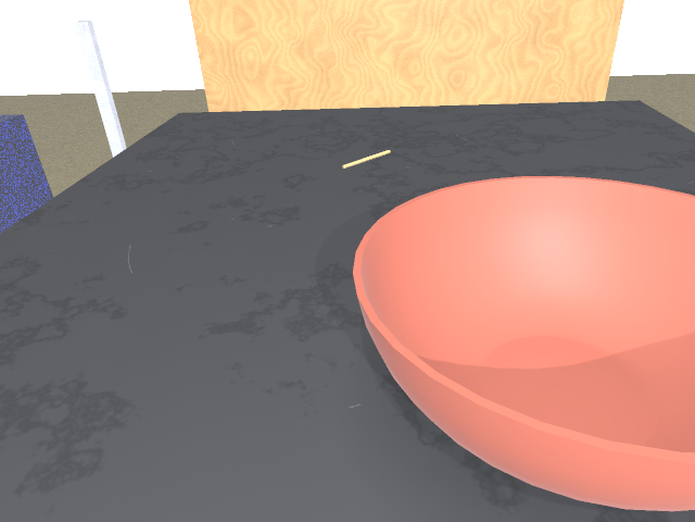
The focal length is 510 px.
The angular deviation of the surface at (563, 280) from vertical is 42°.
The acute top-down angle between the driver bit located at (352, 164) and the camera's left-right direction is 41°.
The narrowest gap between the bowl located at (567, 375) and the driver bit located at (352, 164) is 0.242 m.
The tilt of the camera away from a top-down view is 60°.
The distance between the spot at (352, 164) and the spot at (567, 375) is 0.323 m.
